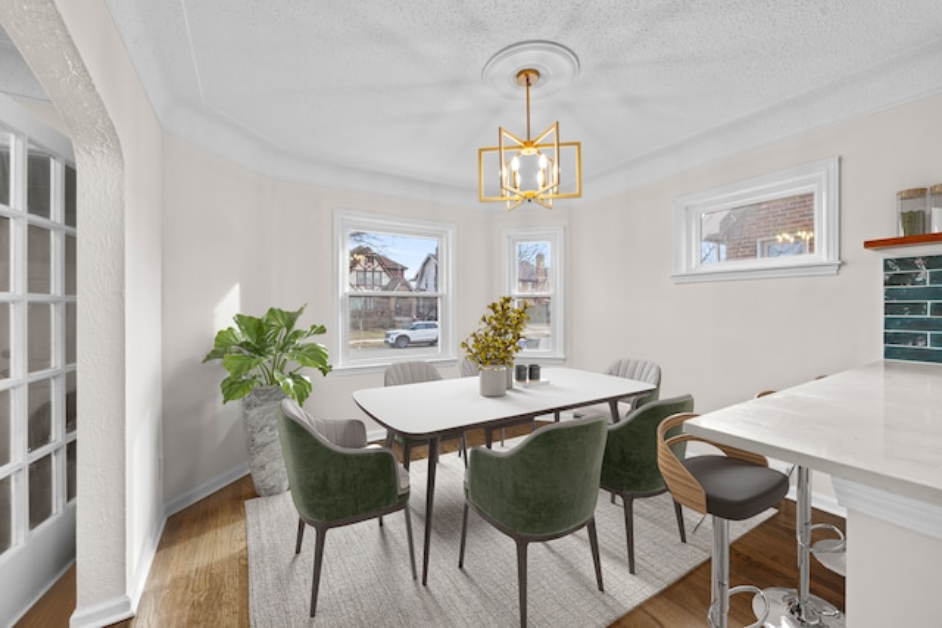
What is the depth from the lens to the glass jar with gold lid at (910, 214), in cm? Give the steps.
Edge pixels: (912, 188), (912, 235)
Physical size across the line of sight ≈ 25.9 cm
Size in pixels = 235 − 188 = 47 px
Focal length ≈ 410 px
Depth = focal length × physical size / size in pixels = 410 × 25.9 / 47 = 225.9 cm
